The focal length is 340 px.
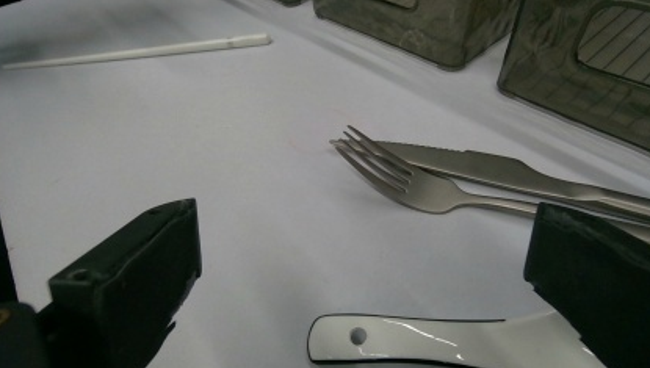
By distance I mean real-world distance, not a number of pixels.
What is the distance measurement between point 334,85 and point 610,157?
0.515ft

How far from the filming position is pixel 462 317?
4.95 inches

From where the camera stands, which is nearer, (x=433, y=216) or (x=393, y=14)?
(x=433, y=216)

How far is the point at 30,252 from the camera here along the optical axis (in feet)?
0.570

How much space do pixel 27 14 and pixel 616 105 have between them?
56.7 centimetres

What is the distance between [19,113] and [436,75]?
12.29 inches

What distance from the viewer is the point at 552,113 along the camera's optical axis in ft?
0.610

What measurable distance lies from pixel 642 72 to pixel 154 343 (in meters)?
0.273

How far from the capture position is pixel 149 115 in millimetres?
238

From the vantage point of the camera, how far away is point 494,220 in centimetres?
14.9

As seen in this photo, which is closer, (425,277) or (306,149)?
(425,277)

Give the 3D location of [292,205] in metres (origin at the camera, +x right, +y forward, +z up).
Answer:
(-0.016, 0.170, -0.011)

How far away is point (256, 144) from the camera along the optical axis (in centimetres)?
20.3

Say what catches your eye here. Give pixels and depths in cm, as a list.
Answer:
- white spoon [434, 343]: 12.0 cm

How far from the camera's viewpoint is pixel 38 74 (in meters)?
0.301

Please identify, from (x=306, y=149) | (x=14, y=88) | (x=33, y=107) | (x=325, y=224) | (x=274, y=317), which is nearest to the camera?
(x=274, y=317)

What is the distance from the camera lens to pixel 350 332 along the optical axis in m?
0.126

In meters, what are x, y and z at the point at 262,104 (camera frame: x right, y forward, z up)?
(-0.042, 0.227, 0.053)
